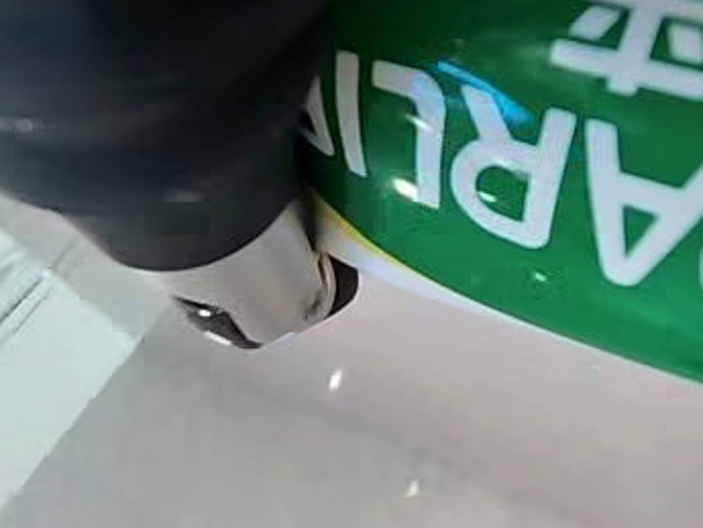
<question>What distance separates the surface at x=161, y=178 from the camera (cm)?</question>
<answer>7.5 cm</answer>
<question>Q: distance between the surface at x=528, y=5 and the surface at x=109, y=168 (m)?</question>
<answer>0.048 m</answer>
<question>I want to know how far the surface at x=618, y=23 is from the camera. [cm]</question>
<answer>6.3 cm</answer>
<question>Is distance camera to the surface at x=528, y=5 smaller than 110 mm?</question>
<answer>yes</answer>
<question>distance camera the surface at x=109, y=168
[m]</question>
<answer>0.073 m</answer>
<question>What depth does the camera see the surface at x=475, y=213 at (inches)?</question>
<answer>3.4 in</answer>
